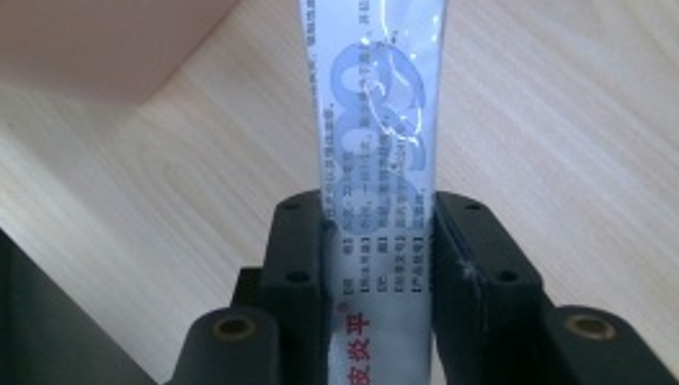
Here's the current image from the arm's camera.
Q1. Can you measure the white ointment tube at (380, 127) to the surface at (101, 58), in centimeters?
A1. 12

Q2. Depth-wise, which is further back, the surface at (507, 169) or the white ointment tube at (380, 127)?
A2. surface at (507, 169)

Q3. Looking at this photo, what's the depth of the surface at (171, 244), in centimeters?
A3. 24

